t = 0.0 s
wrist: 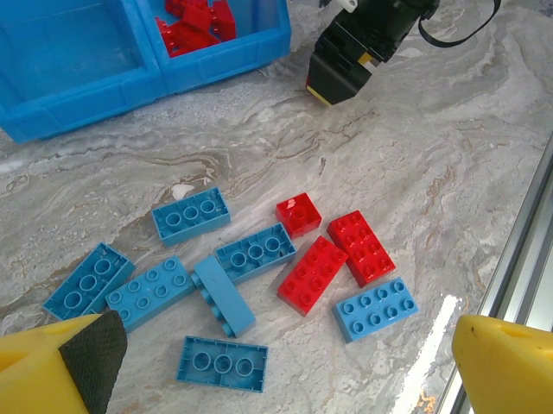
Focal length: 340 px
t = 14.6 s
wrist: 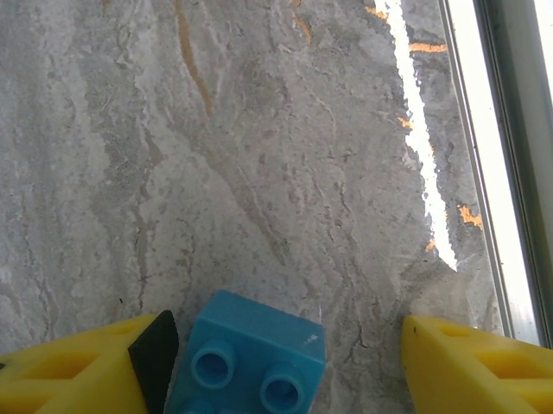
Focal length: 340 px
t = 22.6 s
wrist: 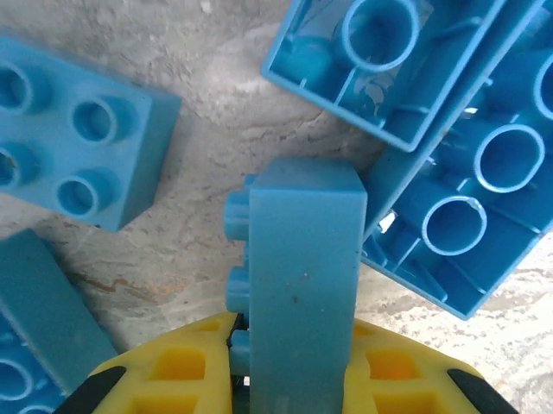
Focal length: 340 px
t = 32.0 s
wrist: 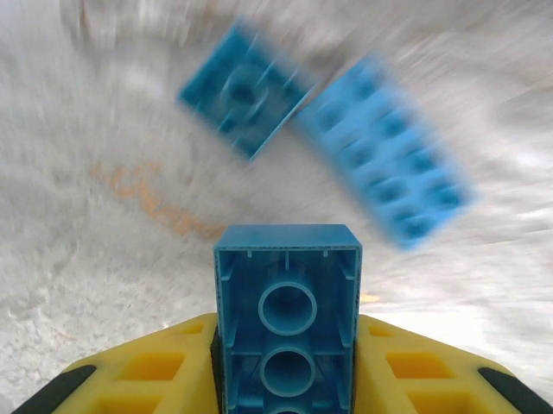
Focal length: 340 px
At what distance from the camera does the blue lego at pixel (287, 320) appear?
Around 7.6 cm
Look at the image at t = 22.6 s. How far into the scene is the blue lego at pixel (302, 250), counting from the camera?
Around 5.5 cm
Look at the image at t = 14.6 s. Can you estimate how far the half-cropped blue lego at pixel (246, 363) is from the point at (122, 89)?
Around 7.9 cm
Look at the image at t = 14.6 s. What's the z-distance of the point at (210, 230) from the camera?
Around 9.4 cm
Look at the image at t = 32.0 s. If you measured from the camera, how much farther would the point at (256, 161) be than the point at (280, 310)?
Around 5.4 cm
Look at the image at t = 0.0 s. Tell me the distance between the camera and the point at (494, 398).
Around 7.5 cm
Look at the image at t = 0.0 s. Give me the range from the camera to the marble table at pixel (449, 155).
Around 38.3 cm
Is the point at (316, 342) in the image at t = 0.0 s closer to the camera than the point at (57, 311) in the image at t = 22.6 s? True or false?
False
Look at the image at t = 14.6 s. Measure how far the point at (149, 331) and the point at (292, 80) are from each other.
Around 7.2 cm
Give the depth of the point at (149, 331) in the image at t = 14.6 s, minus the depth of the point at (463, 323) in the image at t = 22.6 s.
-2.1 cm
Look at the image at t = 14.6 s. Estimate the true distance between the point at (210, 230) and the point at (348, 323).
Around 4.6 cm
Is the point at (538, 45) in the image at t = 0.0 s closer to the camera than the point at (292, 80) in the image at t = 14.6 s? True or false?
False
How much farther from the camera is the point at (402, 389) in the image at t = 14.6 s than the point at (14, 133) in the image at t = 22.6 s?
2.7 cm
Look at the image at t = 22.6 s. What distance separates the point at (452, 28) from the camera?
Around 6.4 cm
